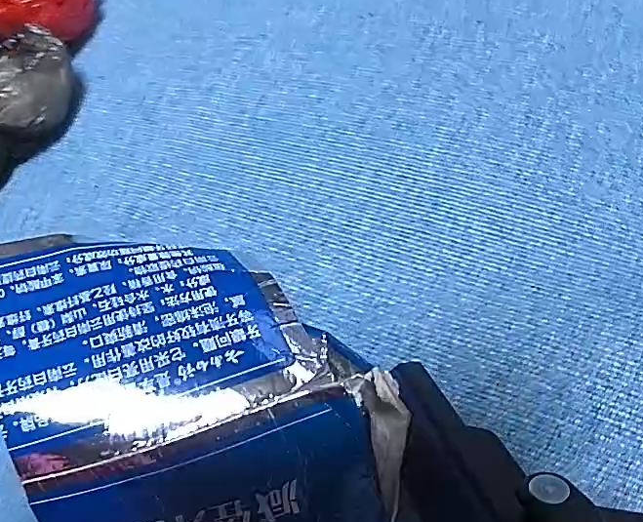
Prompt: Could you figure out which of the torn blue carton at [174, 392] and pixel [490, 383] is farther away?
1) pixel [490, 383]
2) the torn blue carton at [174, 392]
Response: 1

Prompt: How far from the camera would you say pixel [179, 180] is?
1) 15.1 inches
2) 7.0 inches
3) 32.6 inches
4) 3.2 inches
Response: 2

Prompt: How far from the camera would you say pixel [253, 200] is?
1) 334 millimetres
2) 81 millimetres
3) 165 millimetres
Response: 3

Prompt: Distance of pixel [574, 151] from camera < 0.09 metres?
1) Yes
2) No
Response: 2

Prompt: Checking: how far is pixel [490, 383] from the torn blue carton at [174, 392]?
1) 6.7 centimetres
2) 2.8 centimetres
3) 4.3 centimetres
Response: 1

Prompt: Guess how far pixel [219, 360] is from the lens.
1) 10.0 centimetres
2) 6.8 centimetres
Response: 1

